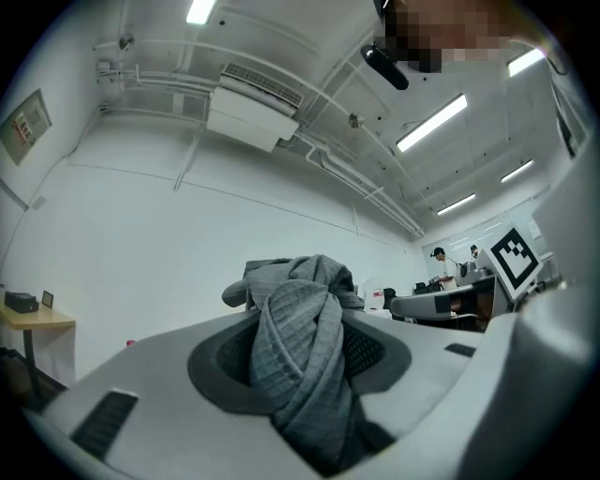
(1) Could you check which is nearer to the camera, point column 184, row 132 or point column 416, row 270? Reply in plain English.
Solution: Comparing how far point column 184, row 132 and point column 416, row 270 are from the camera, the nearer is point column 184, row 132.
(2) Could you check which is nearer to the camera, point column 215, row 270 or point column 192, row 157? Reply in plain English.
Solution: Comparing how far point column 215, row 270 and point column 192, row 157 are from the camera, the nearer is point column 215, row 270.
(3) Could you check which is nearer to the camera, point column 301, row 199 or point column 186, row 247? Reply in plain English.
Solution: Comparing how far point column 301, row 199 and point column 186, row 247 are from the camera, the nearer is point column 186, row 247.
(4) Checking: how far is point column 217, row 260 from my camera right now in meters? Round it. Reply in plain English.
Solution: Seen from the camera, point column 217, row 260 lies at a depth of 1.1 m.
